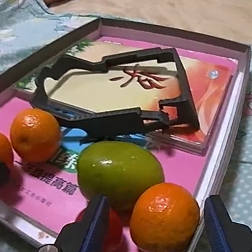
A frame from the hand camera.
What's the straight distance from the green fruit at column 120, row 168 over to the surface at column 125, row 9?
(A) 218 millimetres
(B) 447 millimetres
(B) 447 millimetres
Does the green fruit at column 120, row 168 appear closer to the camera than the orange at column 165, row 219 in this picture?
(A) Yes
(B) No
(B) No
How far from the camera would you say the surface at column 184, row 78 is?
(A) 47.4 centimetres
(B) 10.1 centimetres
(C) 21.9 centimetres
(C) 21.9 centimetres
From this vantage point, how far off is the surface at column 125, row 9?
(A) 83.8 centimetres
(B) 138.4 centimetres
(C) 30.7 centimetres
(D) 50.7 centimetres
(D) 50.7 centimetres
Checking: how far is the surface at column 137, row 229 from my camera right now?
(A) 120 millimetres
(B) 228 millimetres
(A) 120 millimetres
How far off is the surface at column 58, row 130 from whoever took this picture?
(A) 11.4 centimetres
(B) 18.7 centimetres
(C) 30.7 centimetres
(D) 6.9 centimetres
(B) 18.7 centimetres
